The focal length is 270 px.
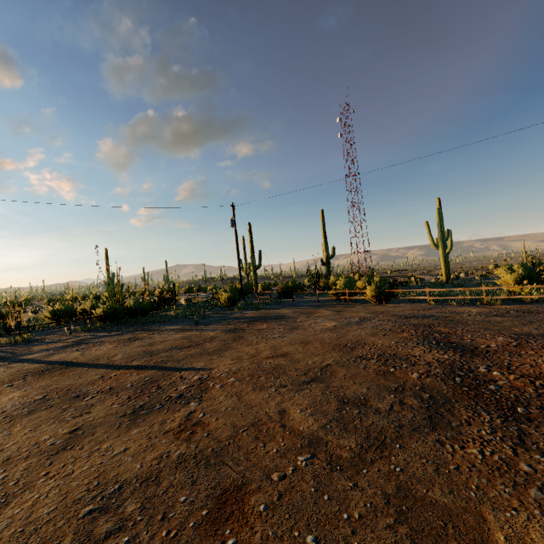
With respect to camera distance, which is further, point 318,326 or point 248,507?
point 318,326

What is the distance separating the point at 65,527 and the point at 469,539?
3.25m

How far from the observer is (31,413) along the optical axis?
16.0ft

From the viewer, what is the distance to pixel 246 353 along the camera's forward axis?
7492 millimetres

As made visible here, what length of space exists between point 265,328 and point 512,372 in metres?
7.84

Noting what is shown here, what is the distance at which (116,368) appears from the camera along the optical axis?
735 centimetres

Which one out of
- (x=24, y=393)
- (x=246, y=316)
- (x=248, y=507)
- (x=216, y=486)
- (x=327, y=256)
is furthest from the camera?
(x=327, y=256)

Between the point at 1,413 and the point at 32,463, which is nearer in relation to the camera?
the point at 32,463

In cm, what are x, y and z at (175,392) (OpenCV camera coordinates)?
(-186, 231, 523)

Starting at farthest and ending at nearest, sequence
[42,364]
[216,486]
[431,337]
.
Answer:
[42,364] > [431,337] > [216,486]

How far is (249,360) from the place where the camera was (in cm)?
669

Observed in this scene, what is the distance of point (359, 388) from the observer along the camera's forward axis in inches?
176

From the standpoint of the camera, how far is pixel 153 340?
10.8 metres

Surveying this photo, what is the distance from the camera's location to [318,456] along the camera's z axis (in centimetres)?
293

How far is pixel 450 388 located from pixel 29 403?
24.8 feet

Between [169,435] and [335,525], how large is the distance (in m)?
2.44

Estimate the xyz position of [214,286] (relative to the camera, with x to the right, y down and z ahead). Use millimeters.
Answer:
(-14937, 3873, 70812)

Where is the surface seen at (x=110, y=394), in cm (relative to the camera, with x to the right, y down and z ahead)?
(-322, 246, 545)

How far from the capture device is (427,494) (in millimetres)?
2330

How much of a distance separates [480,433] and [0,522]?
16.0 feet

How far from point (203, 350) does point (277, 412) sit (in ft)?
16.2

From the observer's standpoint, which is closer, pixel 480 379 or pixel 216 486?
pixel 216 486

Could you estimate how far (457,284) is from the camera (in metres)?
25.3
